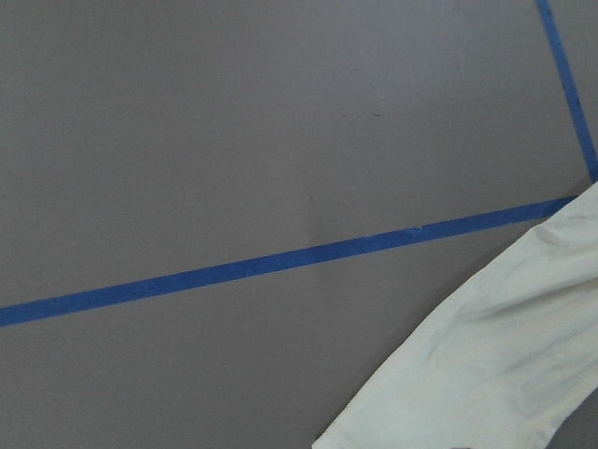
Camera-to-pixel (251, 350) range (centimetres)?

about 24.5 cm

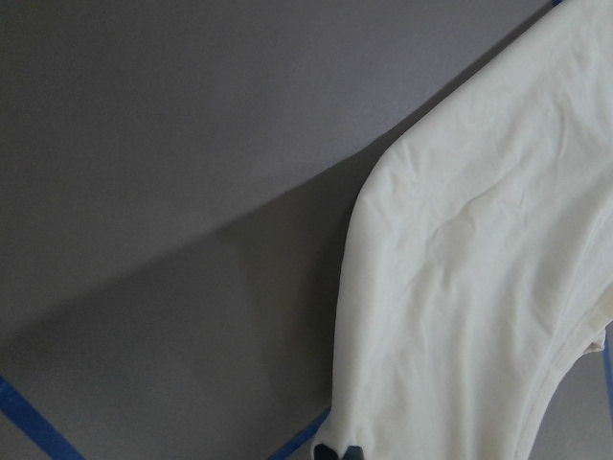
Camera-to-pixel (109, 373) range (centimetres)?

about 22.2 cm

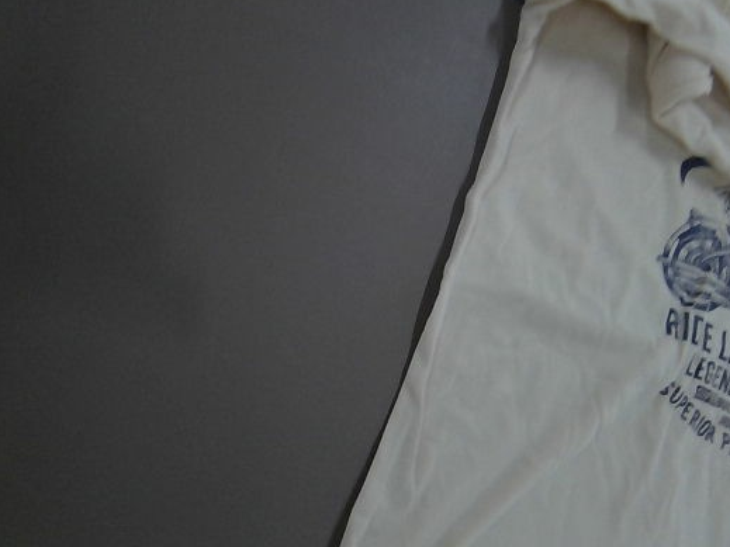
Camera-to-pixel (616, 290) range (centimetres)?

about 35.8 cm

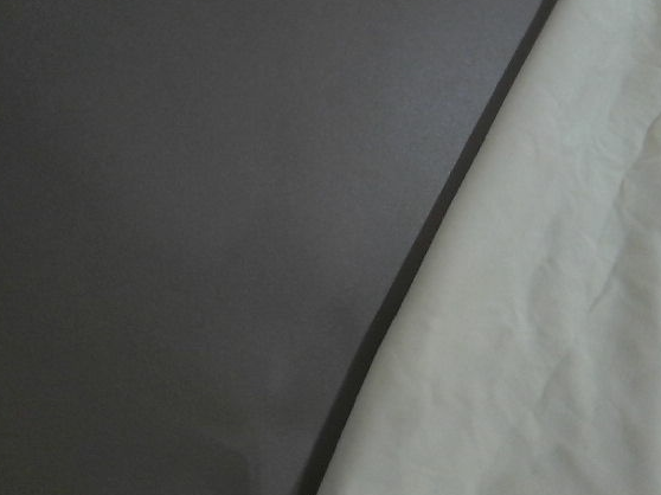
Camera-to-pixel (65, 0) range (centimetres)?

about 15.0 cm

